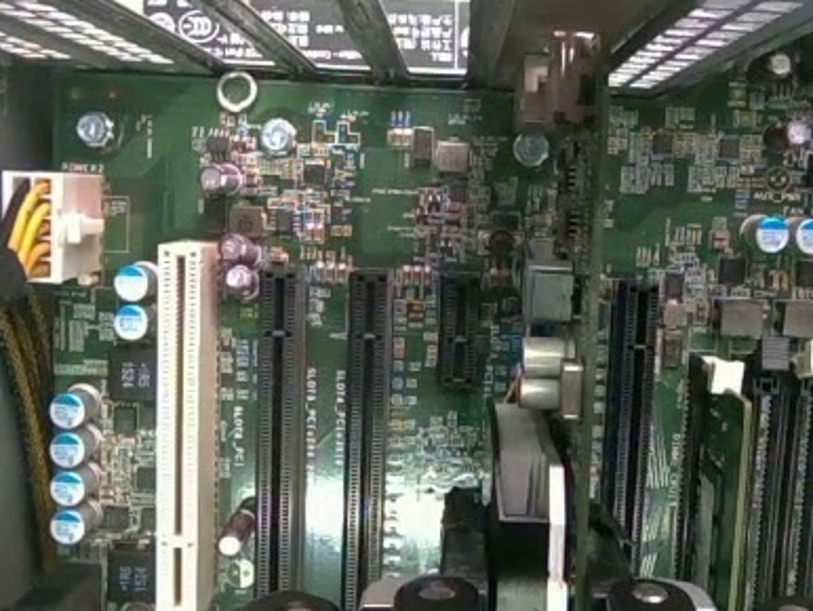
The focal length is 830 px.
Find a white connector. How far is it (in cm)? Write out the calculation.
Pixel: (188, 293)
Opposite edges: (156, 432), (215, 433)
Size in the image = √((215 - 156)² + (433 - 432)²) = 59 px
Physical size ≈ 1.3 cm
Depth = focal length × physical size / size in the image = 830 × 1.3 / 59 = 18.3 cm
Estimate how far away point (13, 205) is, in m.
0.164
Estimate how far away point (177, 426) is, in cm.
18.5
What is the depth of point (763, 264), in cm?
19.8
